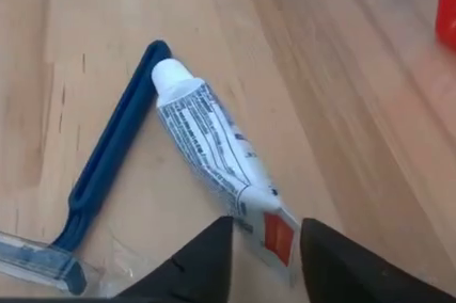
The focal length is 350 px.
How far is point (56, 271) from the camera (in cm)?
10.5
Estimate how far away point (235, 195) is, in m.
0.101
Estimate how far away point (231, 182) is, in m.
0.104
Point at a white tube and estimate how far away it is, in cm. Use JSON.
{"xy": [214, 145], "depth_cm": 11.4}
